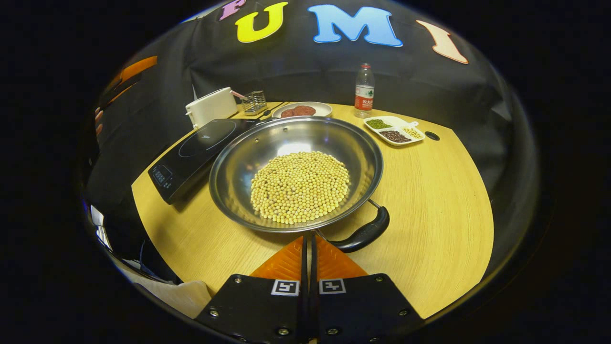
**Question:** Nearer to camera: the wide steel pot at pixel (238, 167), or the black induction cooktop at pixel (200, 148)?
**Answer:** The wide steel pot.

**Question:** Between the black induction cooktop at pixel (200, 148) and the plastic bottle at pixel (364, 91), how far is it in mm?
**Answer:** 514 mm.

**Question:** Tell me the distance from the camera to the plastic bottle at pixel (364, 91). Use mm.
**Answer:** 387 mm.

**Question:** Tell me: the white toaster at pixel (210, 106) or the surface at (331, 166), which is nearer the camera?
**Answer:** The surface at (331, 166).

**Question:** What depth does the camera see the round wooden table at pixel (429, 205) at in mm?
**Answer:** 199 mm.

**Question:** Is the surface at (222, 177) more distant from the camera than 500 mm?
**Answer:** No.

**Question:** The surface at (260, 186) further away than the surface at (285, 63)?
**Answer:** No.

